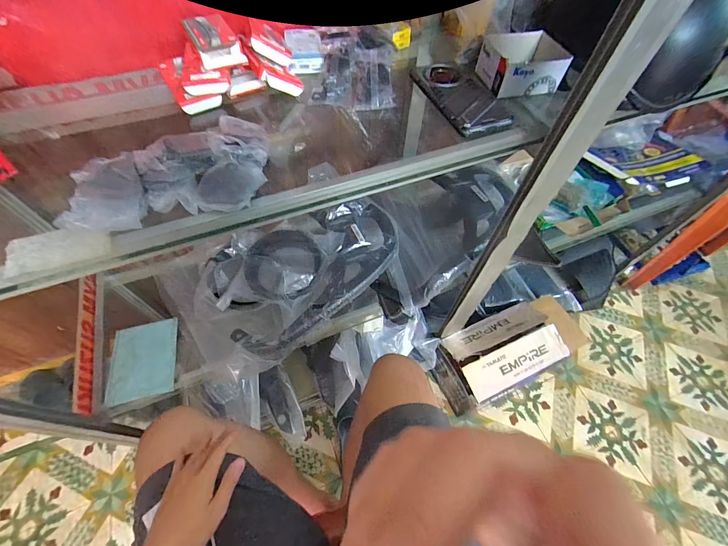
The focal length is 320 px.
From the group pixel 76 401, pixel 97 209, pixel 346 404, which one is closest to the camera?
pixel 97 209

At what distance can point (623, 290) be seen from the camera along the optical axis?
48.63 inches

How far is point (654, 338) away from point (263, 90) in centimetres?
145.1

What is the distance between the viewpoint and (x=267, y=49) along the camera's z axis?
16.63 inches

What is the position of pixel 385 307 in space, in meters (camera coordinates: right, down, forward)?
(0.047, 0.073, 0.684)

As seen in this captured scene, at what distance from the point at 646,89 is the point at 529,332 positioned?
631 millimetres

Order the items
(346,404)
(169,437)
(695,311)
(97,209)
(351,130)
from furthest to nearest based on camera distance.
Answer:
(695,311) > (346,404) > (351,130) > (169,437) > (97,209)

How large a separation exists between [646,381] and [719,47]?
1.012 metres

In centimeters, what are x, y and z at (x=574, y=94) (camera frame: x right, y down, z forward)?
(23.1, -19.6, 35.1)

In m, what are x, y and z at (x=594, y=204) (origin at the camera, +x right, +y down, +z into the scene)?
(0.584, -0.173, 0.810)

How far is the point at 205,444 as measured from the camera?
48.3 cm

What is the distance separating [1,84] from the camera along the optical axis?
1.428 ft

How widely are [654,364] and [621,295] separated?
27.2 cm

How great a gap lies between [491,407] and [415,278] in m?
0.570

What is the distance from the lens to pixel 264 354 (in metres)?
0.586

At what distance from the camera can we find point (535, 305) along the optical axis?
978mm

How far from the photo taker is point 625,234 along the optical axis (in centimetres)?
127.2

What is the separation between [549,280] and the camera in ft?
3.552

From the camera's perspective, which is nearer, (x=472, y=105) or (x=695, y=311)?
(x=472, y=105)

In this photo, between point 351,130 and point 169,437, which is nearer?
point 169,437

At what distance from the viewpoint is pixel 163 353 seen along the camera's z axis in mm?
623

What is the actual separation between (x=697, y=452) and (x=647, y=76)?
1.080 metres

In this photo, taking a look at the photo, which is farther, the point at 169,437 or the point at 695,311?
the point at 695,311
